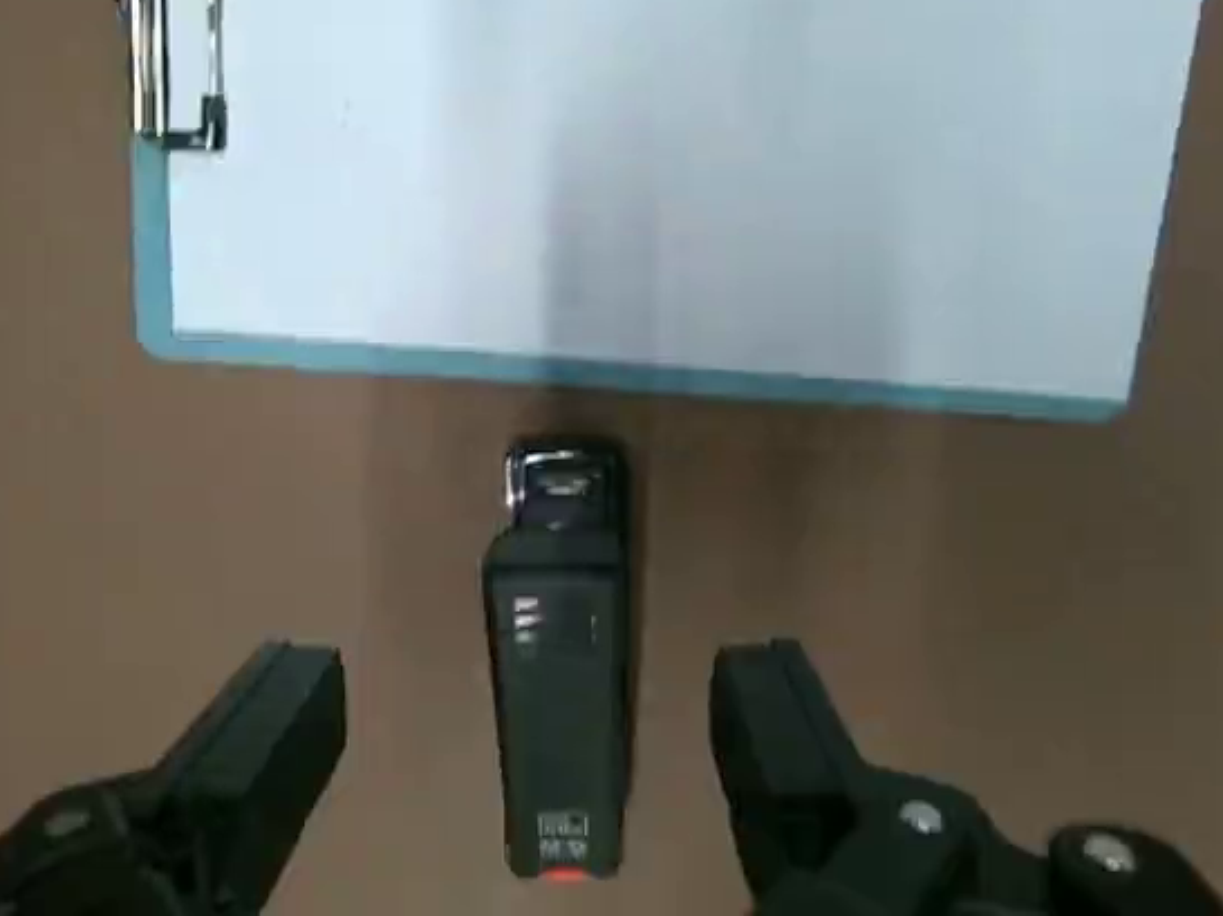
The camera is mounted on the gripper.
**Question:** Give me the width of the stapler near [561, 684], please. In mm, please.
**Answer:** Close to 34 millimeters.

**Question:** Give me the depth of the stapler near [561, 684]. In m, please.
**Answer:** Approximately 0.209 meters.

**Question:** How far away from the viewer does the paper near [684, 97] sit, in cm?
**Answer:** Looks like 25.2 centimeters.

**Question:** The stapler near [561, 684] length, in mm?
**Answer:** Roughly 124 millimeters at its longest.

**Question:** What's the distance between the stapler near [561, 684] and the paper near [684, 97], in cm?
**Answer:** I'd say 16.6 centimeters.

